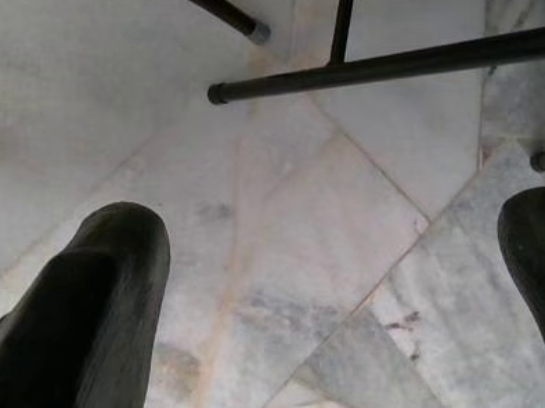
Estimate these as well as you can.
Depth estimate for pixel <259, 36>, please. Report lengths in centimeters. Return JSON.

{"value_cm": 65.8}

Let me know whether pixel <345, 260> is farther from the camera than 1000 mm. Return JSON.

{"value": false}

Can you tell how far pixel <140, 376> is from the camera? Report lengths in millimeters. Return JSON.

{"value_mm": 87}

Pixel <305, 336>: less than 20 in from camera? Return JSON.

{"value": false}

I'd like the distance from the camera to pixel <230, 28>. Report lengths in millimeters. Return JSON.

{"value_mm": 652}

